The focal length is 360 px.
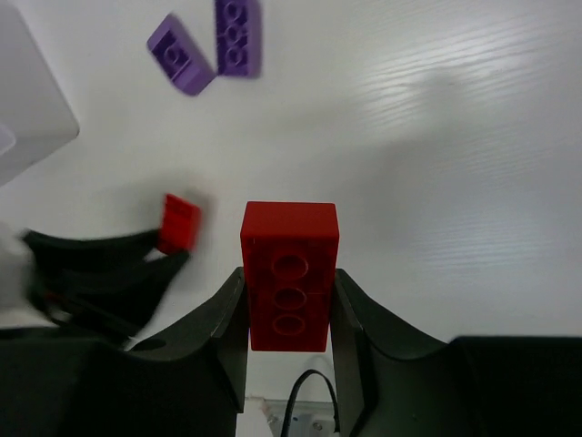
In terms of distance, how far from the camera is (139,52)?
1.106 feet

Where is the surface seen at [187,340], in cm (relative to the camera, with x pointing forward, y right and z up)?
(7.5, -2.3, -2.5)

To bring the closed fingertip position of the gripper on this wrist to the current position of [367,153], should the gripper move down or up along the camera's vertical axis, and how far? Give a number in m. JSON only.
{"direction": "up", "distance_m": 0.079}

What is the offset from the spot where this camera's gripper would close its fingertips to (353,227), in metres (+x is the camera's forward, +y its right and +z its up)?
(0.172, 0.053, 0.018)

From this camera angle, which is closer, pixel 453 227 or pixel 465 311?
pixel 453 227

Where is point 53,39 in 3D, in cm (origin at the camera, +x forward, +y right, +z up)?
(36.8, -25.4, 19.0)

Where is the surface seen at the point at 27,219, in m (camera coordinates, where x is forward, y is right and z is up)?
(0.483, -0.368, 0.004)

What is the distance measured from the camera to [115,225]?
42.6cm

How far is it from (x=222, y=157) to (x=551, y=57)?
0.268 meters

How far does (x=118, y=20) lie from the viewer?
1.095 feet

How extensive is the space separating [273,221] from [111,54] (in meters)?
0.333

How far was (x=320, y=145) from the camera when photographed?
1.003 feet

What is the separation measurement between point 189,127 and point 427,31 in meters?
0.222

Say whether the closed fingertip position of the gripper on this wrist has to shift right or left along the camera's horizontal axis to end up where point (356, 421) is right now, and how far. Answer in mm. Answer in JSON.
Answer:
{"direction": "right", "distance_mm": 17}

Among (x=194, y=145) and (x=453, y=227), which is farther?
(x=194, y=145)

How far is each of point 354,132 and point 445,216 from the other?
0.330 feet

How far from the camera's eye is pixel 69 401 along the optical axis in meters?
0.033

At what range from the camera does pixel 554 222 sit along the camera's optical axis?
26.3 cm

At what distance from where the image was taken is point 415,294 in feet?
1.053

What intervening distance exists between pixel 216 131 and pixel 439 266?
23.5cm

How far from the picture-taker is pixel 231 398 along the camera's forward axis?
0.302 ft

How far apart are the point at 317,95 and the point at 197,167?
0.464ft

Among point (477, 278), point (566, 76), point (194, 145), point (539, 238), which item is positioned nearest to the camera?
point (566, 76)

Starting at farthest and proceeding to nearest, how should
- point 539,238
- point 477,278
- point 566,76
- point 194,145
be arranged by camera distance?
point 194,145, point 477,278, point 539,238, point 566,76

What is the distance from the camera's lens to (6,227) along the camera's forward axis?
50.4cm

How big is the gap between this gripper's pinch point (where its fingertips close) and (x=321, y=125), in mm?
185

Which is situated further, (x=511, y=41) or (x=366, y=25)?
(x=366, y=25)
